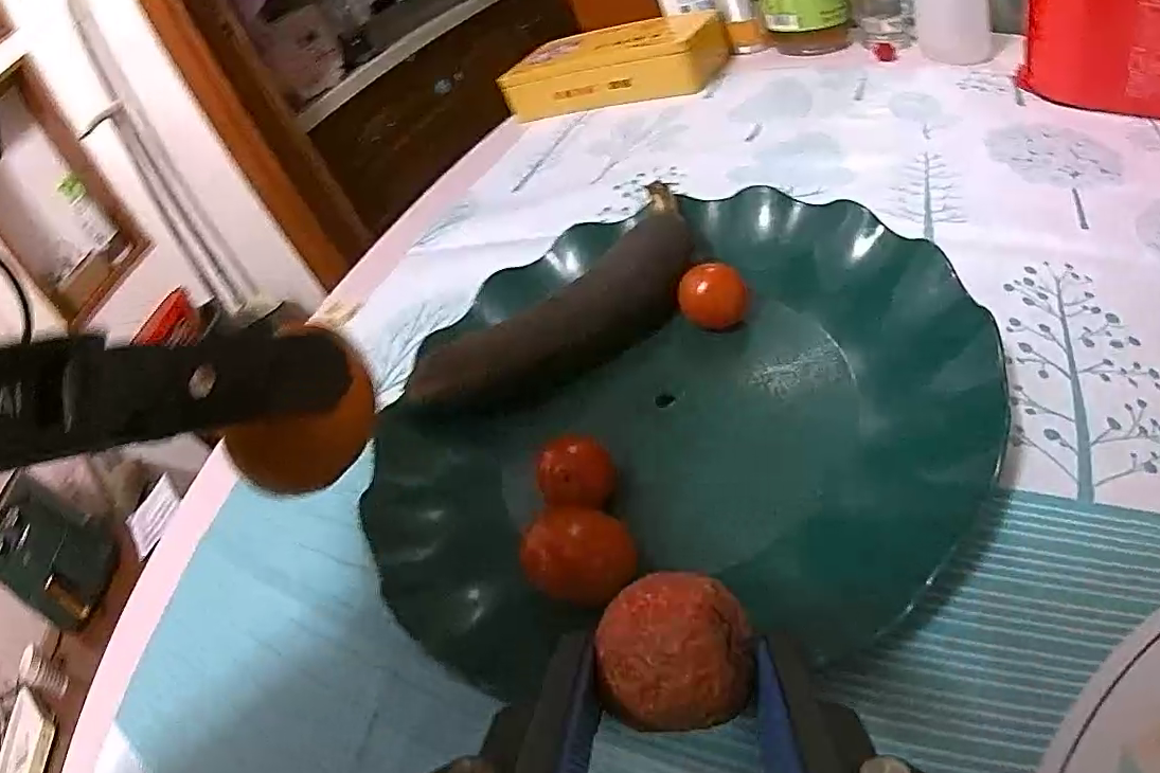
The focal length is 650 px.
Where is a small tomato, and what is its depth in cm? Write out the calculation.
Position in the image: (712, 294)
Edge pixels: (678, 287), (748, 305)
Size in the image = √((748 - 678)² + (305 - 287)²) = 72 px
True size ≈ 2.8 cm
Depth = focal length × true size / size in the image = 650 × 2.8 / 72 = 25.3 cm
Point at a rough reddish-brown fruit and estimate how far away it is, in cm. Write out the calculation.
Position in the image: (673, 654)
Edge pixels: (594, 652), (753, 652)
Size in the image = 753 - 594 = 159 px
True size ≈ 2.6 cm
Depth = focal length × true size / size in the image = 650 × 2.6 / 159 = 10.6 cm
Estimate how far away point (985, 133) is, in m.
0.319
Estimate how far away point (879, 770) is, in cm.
7.4
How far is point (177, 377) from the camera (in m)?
0.095
